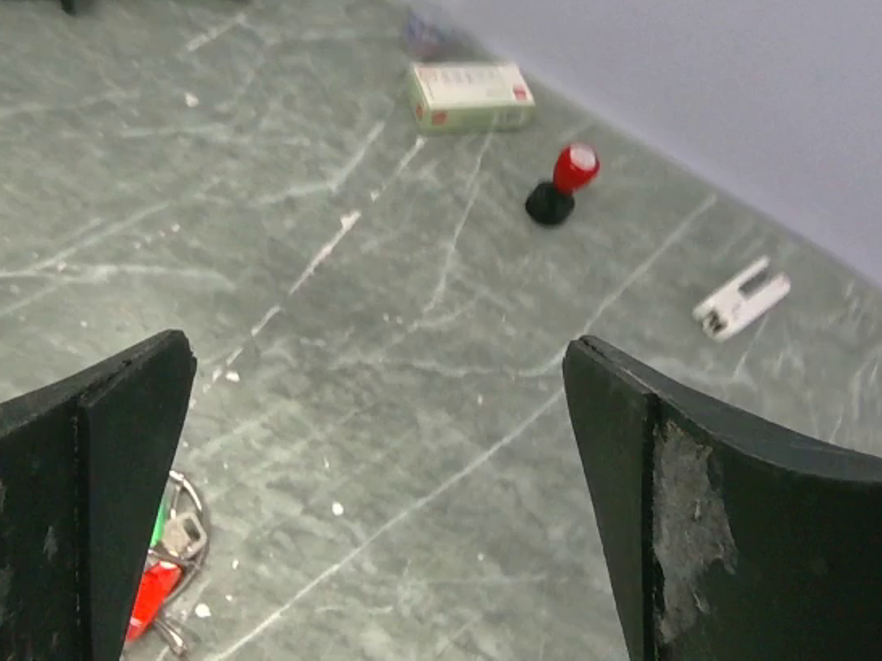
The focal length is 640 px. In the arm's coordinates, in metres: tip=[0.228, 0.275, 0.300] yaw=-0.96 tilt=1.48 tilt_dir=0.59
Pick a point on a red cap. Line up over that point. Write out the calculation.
Red cap: pixel (578, 165)
Spot straight below the gripper: (290, 556)
Error right in the picture ≈ 0.198 m
Error up in the picture ≈ 0.292 m
Picture right, in the arm's axes = (cos(yaw), sin(yaw)) = (cos(-0.96), sin(-0.96)) = (0.574, -0.819)
Picture up, in the arm's axes = (-sin(yaw), cos(yaw)) = (0.819, 0.574)
Move = error right × picture right + error up × picture up = 0.198 × (0.574, -0.819) + 0.292 × (0.819, 0.574) = (0.353, 0.005) m
Target = tip + move = (0.228, 0.275) + (0.353, 0.005) = (0.581, 0.280) m
Distance to move = √(0.353² + 0.005²) = 0.353 m
Lined up to begin with (within 0.02 m)? 0.353 ≥ 0.02, so no
